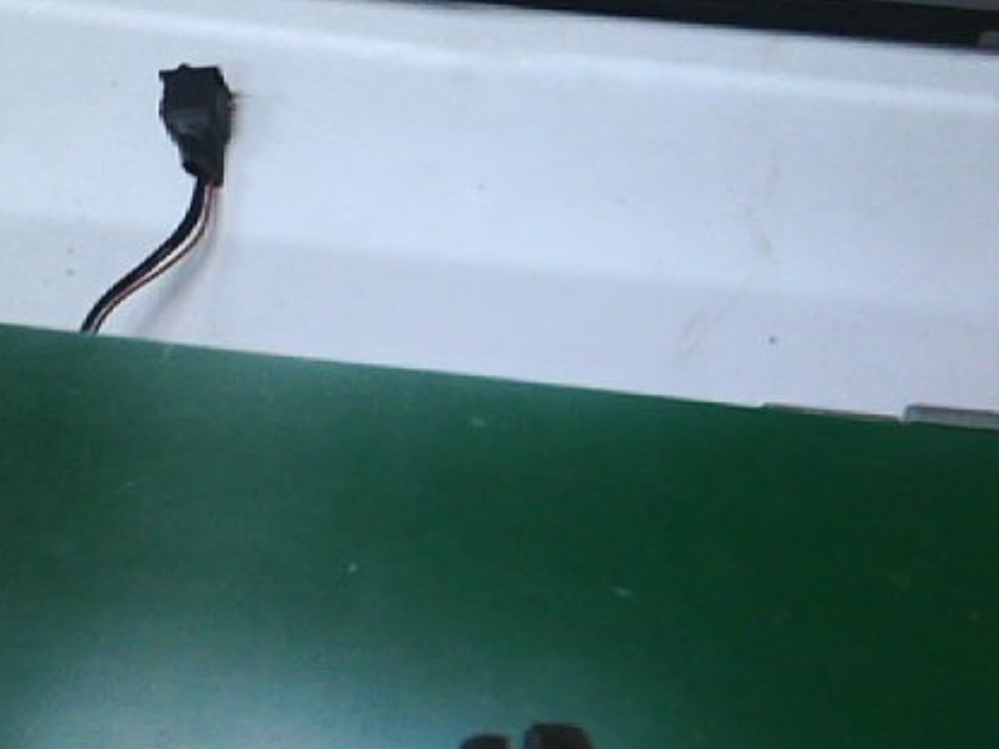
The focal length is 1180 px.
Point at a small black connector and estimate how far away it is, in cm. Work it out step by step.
Pixel: (196, 97)
Endpoints: (196, 68), (196, 177)
Size in pixels = 177 - 68 = 109 px
True size: about 3.8 cm
Depth = focal length * true size / size in pixels = 1180 * 3.8 / 109 = 41.1 cm
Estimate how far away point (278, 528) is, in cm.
28.1
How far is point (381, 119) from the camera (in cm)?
40.2
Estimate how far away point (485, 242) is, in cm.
38.2
